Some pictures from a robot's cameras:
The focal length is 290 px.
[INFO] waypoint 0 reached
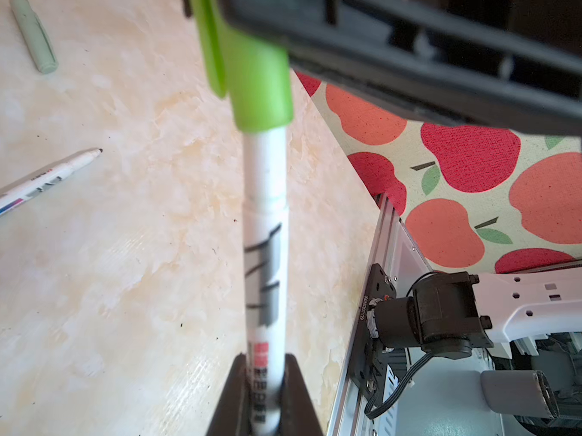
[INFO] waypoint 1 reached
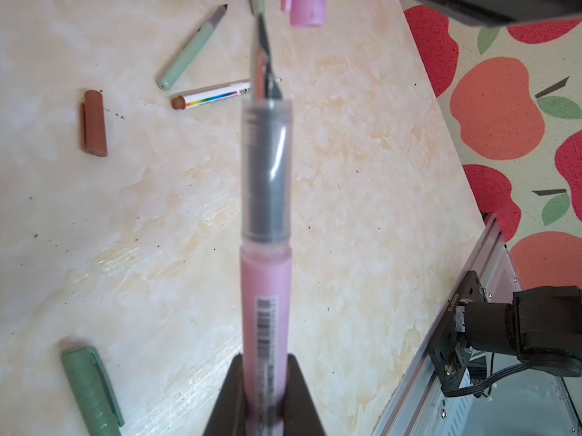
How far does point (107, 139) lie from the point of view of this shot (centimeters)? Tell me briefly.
Estimated at 18.8 cm.
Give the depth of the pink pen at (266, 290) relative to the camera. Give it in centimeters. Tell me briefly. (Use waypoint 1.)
That's 6.1 cm.
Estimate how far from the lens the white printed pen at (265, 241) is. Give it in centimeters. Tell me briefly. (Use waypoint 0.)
The camera is 6.1 cm from the white printed pen at (265, 241).
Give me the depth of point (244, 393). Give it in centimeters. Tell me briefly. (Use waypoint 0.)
Estimated at 7.7 cm.
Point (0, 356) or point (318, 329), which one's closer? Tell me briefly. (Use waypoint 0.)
Point (0, 356) is closer.
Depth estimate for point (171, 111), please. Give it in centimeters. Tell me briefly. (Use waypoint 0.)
Close to 29.4 cm.
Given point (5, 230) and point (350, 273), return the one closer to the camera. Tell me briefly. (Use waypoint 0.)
Point (5, 230) is closer.
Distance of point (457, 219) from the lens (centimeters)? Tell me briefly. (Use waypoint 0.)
Close to 66.4 cm.
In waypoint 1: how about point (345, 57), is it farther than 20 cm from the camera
yep
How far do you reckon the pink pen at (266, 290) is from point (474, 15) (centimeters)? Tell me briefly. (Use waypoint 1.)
Close to 11.5 cm.
